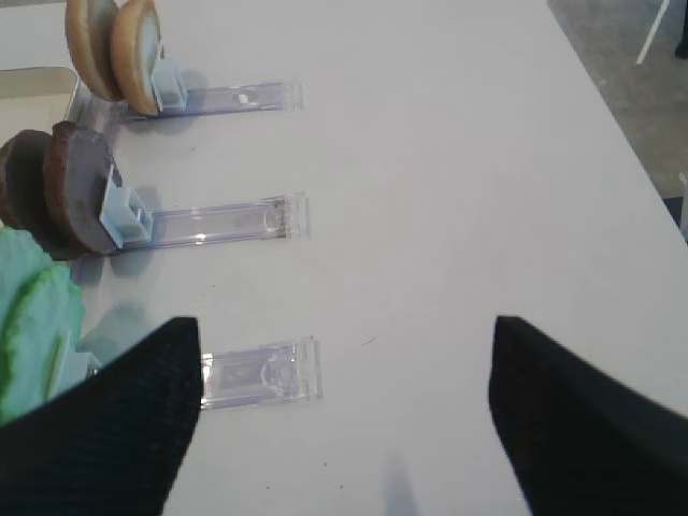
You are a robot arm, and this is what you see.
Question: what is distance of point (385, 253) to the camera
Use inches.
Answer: 15.1 inches

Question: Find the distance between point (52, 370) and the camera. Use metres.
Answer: 0.260 metres

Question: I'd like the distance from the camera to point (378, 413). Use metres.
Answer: 0.318 metres

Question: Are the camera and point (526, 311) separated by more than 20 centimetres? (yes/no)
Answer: yes

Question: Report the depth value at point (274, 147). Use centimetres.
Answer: 44.9 centimetres

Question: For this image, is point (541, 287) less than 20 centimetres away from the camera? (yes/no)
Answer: no

